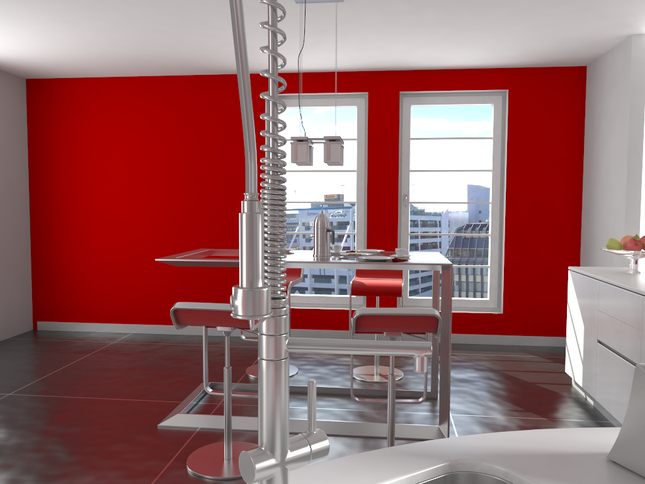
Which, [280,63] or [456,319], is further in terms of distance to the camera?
[456,319]

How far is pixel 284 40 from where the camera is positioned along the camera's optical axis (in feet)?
2.31

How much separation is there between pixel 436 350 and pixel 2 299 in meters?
4.21

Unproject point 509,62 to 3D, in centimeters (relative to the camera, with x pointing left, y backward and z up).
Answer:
(-167, -500, 160)

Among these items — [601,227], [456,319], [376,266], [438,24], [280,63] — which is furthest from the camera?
[456,319]

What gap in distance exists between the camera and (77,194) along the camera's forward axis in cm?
574

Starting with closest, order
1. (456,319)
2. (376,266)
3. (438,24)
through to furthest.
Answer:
1. (376,266)
2. (438,24)
3. (456,319)

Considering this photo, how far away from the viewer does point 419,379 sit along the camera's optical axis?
4246 millimetres

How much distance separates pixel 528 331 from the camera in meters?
5.31

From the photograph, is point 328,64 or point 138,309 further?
point 138,309

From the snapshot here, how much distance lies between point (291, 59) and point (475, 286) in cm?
275

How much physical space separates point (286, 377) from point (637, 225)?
4.29 m

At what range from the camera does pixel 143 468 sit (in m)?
2.79

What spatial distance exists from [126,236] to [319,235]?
9.82 feet

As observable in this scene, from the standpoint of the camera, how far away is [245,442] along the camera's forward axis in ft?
10.1

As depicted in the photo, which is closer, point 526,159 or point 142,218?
point 526,159

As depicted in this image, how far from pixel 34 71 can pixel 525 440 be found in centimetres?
576

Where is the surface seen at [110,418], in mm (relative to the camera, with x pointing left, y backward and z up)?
(1305, -3439, -1088)

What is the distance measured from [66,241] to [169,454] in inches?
140

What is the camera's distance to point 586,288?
3.73 m

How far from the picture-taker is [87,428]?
3291 millimetres

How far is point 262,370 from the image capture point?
72cm

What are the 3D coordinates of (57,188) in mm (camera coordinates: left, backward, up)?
(2736, -5757, 549)
